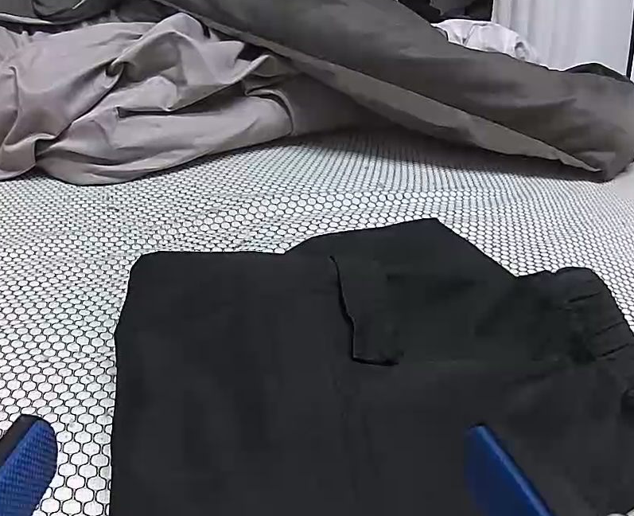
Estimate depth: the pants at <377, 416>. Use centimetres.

about 26.5 cm

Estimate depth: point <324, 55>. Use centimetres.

about 65.1 cm

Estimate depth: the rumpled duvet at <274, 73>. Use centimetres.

about 68.0 cm

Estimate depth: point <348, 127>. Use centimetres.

about 77.2 cm

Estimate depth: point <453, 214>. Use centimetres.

about 58.3 cm

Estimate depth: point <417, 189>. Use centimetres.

about 65.0 cm

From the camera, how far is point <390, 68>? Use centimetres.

about 64.0 cm

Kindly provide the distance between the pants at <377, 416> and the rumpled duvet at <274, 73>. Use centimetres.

about 55.1 cm

